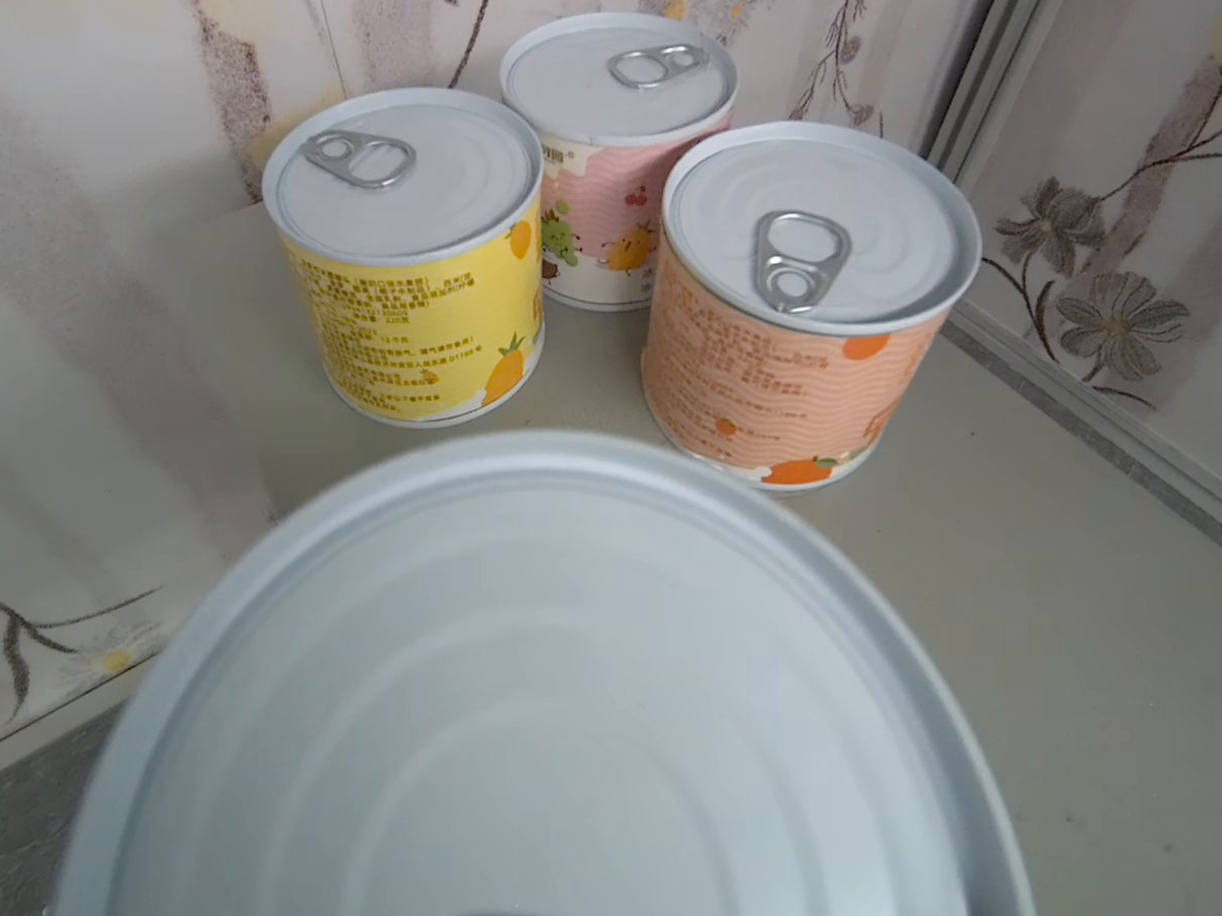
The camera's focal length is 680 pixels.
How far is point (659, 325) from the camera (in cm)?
18.5
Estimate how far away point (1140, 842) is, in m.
0.139
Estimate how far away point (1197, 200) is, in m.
0.571
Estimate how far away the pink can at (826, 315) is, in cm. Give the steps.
Actual size: about 6.4 cm
Edge pixels: (666, 235), (919, 362)
Apparent size = sqrt((919 - 666)^2 + (362 - 235)^2) = 283 px
Distance = focal length * actual size / apparent size = 680 * 6.4 / 283 = 15.4 cm
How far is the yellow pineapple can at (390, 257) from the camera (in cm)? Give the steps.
Actual size: about 6.5 cm
Edge pixels: (289, 258), (539, 257)
Apparent size = sqrt((539 - 289)^2 + (258 - 257)^2) = 250 px
Distance = focal length * actual size / apparent size = 680 * 6.5 / 250 = 17.7 cm
